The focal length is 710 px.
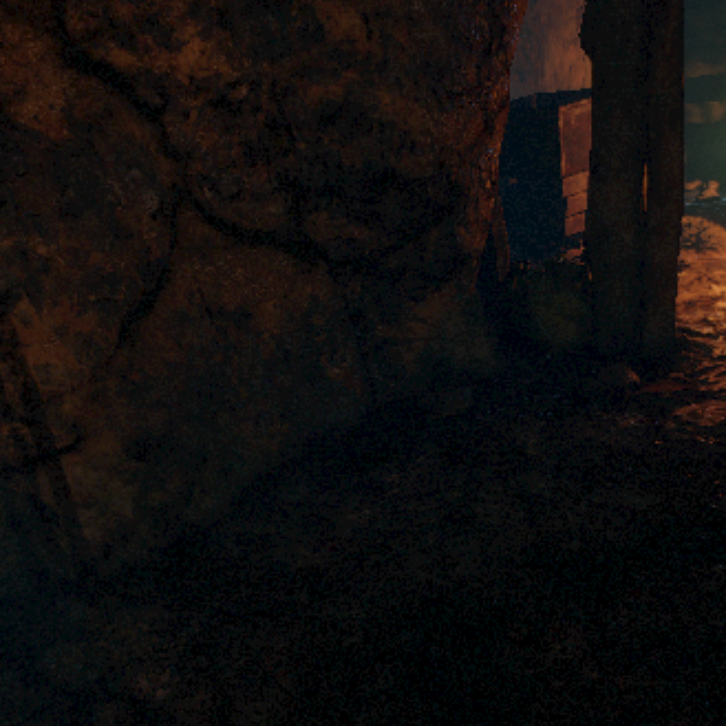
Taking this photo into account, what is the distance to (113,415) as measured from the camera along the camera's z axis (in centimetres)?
376

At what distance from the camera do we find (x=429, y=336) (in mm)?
5564

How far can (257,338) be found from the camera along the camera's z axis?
4.56m

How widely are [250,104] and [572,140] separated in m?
4.85

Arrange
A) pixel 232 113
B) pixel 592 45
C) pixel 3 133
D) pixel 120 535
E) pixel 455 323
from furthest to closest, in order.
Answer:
1. pixel 455 323
2. pixel 592 45
3. pixel 232 113
4. pixel 120 535
5. pixel 3 133

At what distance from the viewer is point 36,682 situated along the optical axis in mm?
3150

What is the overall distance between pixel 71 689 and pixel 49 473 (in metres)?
1.15

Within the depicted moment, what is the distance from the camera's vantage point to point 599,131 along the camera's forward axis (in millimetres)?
4975

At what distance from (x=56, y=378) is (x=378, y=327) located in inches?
96.8

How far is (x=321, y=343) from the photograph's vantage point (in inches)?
193

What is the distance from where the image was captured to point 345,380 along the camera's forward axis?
5126 mm

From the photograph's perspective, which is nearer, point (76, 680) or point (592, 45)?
point (76, 680)

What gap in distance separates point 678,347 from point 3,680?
191 inches

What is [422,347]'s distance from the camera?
5602 mm

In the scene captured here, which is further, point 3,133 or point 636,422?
point 636,422

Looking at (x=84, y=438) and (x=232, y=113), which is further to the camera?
(x=232, y=113)

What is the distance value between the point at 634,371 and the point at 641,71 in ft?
6.36

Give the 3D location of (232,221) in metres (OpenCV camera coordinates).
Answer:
(-0.79, -0.81, 4.32)

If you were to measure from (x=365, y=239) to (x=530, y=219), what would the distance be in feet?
14.4

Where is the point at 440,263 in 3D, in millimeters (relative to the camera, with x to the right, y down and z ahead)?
(518, -658, 5201)

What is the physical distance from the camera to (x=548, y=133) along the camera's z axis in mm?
8002

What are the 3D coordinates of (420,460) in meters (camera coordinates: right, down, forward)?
(0.35, 0.63, 4.45)

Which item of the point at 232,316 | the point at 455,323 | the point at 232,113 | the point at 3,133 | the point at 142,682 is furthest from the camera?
the point at 455,323
